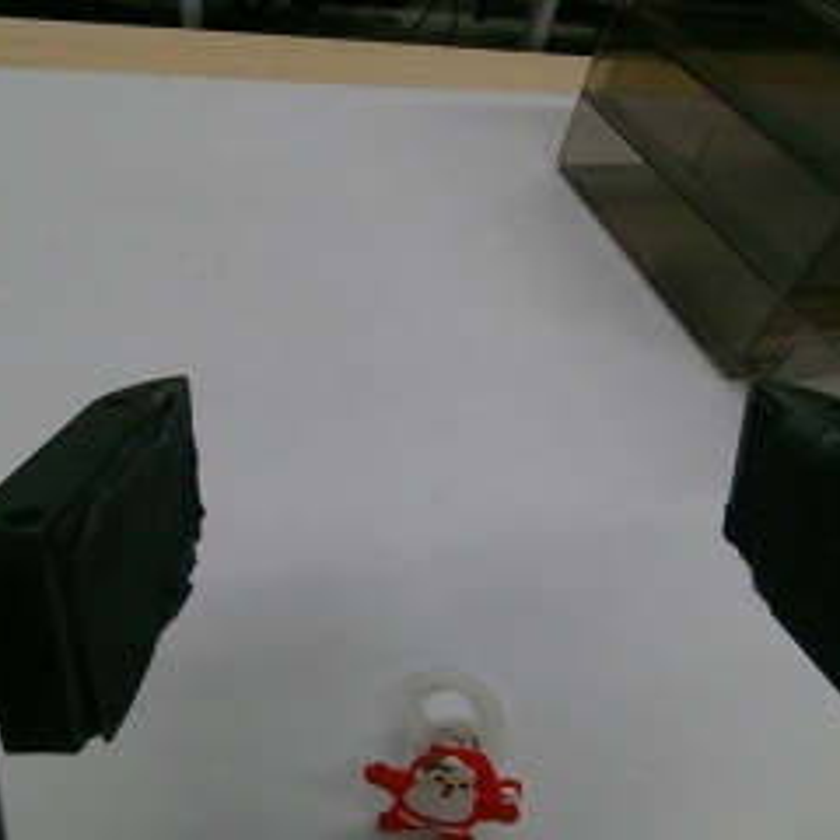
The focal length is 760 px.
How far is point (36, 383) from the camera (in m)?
0.20
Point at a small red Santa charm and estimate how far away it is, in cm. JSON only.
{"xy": [449, 792], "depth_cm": 13.8}
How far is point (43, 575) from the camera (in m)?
0.07
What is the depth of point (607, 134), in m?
0.30
